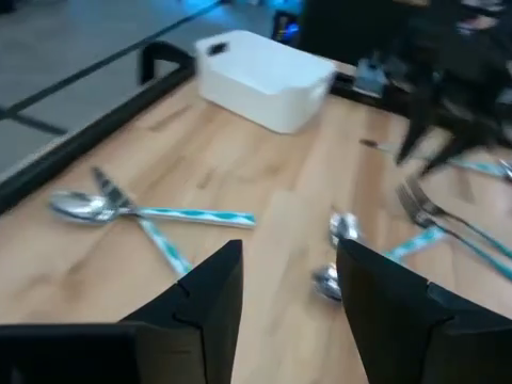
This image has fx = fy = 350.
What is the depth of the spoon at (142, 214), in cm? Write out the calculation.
True size ≈ 19.1 cm
Opposite edges: (49, 203), (246, 228)
Size in pixels = √((246 - 49)² + (228 - 203)²) = 199 px
Distance from the camera = focal length × true size / size in pixels = 350 × 19.1 / 199 = 33.6 cm
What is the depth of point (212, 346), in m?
0.065
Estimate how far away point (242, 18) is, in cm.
346.6
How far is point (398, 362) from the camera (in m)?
0.070
